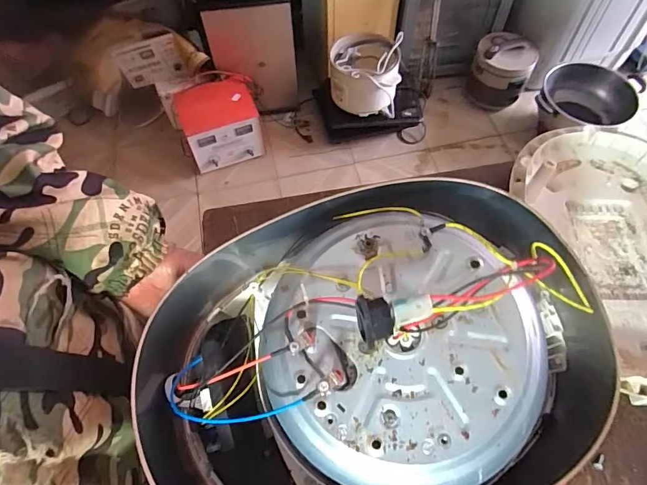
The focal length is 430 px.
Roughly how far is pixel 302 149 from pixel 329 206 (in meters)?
1.21

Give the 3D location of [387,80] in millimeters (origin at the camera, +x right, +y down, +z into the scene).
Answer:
(200, -501, 1333)

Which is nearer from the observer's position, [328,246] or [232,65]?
[328,246]

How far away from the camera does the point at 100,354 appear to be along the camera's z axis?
37.7 cm

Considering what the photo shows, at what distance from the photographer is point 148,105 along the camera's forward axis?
1.55 meters

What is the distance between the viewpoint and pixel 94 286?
381 mm

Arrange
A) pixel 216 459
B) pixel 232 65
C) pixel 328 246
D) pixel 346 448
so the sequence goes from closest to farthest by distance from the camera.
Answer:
pixel 346 448 < pixel 328 246 < pixel 216 459 < pixel 232 65

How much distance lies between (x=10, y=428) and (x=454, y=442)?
285 millimetres

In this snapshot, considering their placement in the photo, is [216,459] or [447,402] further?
[216,459]

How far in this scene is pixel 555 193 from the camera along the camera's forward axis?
0.55 meters

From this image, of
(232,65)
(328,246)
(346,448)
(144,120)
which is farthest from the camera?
(144,120)

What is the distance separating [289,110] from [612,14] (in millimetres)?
1155

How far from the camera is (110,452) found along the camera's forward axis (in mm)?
349

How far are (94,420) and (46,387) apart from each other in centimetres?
4.5

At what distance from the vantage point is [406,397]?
0.30m

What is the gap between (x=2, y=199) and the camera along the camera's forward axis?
32.6cm

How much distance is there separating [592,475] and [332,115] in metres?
1.32

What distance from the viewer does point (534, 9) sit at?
143.0cm

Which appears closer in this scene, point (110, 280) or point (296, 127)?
point (110, 280)

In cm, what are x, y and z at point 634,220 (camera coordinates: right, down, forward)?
(39.0, -2.8, 54.0)

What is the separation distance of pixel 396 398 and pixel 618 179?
46.7cm

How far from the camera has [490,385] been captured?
0.29 meters

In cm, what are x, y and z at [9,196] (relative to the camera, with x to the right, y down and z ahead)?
(-24.0, -3.5, 32.8)
